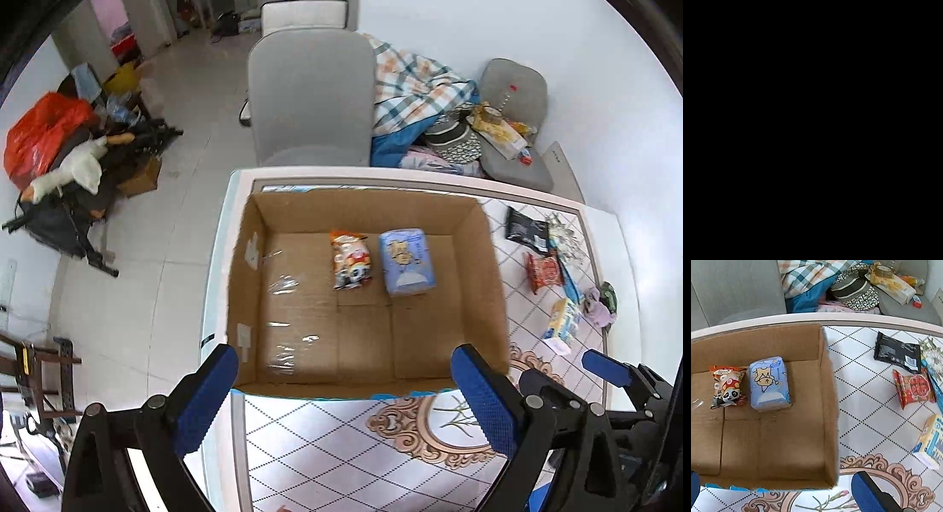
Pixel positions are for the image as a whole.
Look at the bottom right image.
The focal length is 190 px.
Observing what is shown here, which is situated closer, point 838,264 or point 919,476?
point 919,476

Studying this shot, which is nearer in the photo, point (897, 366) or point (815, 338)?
point (815, 338)

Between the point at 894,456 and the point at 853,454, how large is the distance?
0.292 ft

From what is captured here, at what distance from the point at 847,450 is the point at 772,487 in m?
0.16

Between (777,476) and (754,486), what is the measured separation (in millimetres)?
85

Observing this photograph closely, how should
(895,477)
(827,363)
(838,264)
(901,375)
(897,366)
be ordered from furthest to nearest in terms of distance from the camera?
(838,264) → (897,366) → (901,375) → (895,477) → (827,363)

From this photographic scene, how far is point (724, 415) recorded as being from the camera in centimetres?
33.9

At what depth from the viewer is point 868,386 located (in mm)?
386

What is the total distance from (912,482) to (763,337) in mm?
406

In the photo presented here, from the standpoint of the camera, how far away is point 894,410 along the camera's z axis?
0.37 m

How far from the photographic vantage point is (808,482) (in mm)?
261

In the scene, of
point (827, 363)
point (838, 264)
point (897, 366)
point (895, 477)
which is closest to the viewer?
point (827, 363)

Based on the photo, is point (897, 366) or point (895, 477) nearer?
point (895, 477)

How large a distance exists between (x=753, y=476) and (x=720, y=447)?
0.09 metres

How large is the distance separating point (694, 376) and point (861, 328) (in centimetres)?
41.8

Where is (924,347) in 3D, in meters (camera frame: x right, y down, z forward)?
(0.297, -0.114, 0.440)

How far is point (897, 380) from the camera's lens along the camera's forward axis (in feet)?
1.19

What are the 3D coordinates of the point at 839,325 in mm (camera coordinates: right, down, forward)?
(60, -149, 444)

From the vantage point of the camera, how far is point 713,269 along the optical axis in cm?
58.7

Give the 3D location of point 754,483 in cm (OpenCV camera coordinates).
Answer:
(-9.1, 14.7, 24.4)

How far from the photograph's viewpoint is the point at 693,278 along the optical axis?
1.898 ft

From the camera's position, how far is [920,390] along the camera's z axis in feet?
1.18

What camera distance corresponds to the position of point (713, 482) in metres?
0.20
